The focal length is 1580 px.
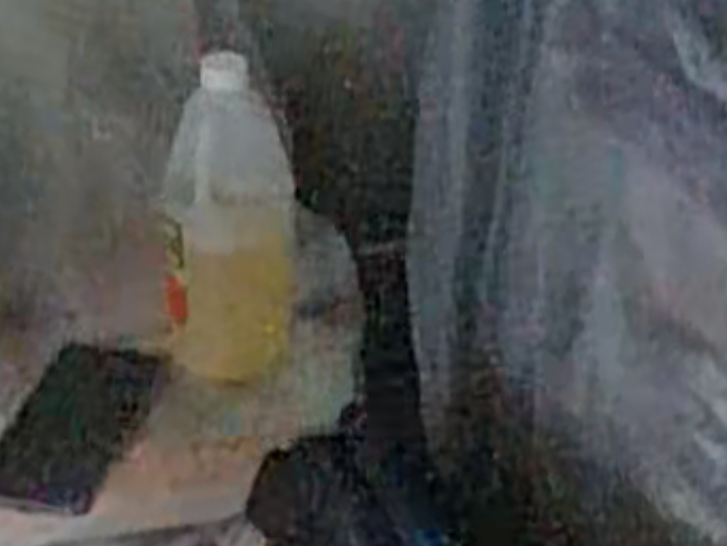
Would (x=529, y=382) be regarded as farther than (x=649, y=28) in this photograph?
Yes

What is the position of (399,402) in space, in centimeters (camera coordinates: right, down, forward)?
(2.4, 8.5, 105.2)

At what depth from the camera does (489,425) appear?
0.997 m

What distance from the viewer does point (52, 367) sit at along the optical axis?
1262 millimetres

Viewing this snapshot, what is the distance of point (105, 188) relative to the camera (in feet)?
3.940

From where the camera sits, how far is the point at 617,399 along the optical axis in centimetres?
89.5

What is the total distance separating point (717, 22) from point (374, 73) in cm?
40.5

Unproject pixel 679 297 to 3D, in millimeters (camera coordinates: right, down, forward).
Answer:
(153, 12, 763)

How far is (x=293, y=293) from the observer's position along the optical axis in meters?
1.142

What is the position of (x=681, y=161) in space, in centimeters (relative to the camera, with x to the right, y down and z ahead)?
(16.0, -5.6, 78.8)

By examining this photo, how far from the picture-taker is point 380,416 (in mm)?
1057

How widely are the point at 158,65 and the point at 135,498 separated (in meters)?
0.306

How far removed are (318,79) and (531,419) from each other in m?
0.320

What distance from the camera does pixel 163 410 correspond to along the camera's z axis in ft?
3.778

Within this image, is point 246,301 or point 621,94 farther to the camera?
point 246,301

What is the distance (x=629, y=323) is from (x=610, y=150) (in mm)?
108

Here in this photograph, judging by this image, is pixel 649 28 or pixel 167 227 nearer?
pixel 649 28

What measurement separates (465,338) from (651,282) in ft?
0.700

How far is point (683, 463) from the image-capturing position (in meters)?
0.852

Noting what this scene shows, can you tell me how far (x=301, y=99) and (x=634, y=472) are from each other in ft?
1.439

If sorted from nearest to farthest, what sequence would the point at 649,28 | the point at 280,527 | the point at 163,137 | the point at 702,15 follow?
the point at 702,15
the point at 649,28
the point at 280,527
the point at 163,137

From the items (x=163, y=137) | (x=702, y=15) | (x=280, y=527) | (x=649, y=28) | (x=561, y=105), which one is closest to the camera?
(x=702, y=15)

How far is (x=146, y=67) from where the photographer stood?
3.780 feet
